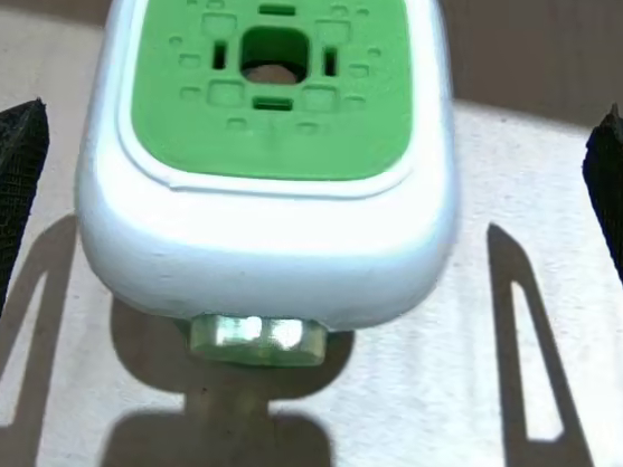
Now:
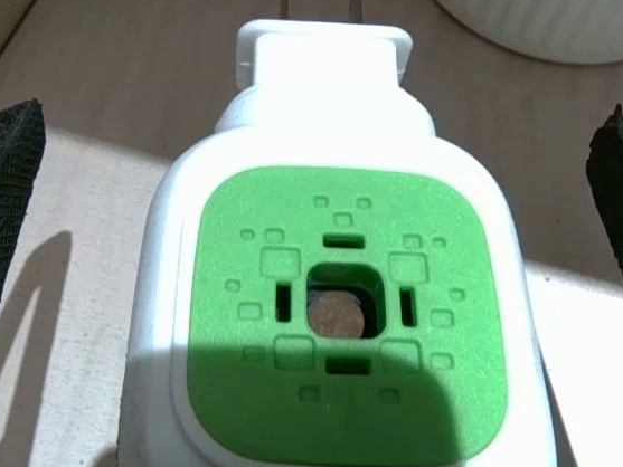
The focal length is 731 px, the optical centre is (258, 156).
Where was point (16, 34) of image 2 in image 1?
out of view
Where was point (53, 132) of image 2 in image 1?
[32, 14]
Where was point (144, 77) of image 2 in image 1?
out of view
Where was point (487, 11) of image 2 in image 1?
out of view
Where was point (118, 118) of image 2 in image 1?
out of view
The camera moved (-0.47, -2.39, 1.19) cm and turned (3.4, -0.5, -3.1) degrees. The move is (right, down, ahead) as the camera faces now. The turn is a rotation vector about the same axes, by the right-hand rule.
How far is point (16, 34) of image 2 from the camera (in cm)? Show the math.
In image 1: out of view, so can't triangulate
Depth ~ 20.8 cm
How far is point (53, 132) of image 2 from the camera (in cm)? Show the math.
In image 1: (32, 14)
Lens distortion: small
Corrected for the turn = (32, 14) rotated by (-3.4, 0.5, 3.1) degrees = (48, 47)
Parallax in y = 47 - 132 = -85 px
Pixels from centre = 47 - 156 = -109 px
Depth = (focal length * move down - pixels from centre * move ahead) / parallax = (731 * (-2.39) - (-109) * 1.19) / (-85) = (-1747.09 - (-129.71)) / (-85) = -1617.38 / (-85) = 19.0 cm
